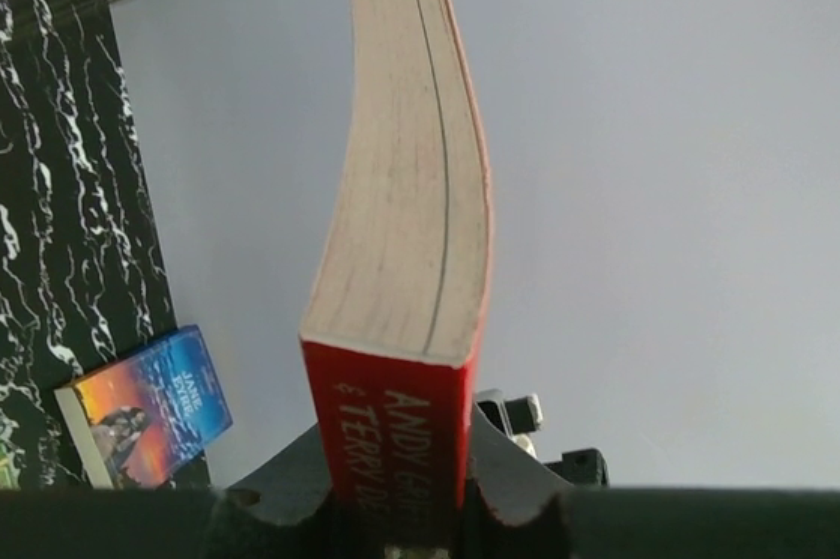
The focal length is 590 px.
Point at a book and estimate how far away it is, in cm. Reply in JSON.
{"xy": [142, 415], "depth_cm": 65.1}
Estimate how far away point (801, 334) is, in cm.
59.6
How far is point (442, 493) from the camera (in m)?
0.076
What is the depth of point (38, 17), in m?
0.634
